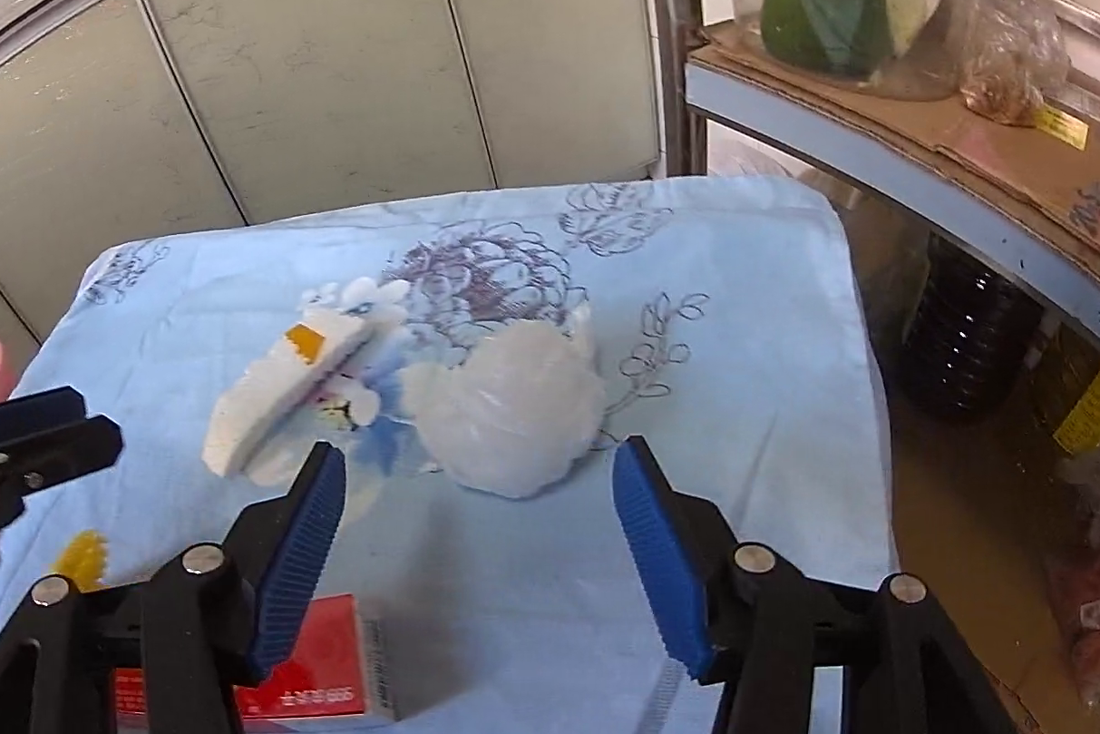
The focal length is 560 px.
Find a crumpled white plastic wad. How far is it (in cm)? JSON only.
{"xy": [522, 415], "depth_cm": 16.3}
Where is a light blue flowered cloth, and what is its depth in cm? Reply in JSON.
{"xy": [749, 343], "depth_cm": 20.7}
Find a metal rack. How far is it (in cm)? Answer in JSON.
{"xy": [930, 180], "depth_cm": 23.2}
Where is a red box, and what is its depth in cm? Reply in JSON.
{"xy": [305, 679], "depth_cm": 13.3}
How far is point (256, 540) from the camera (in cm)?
7.8
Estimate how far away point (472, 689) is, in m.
0.143
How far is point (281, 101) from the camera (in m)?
0.689
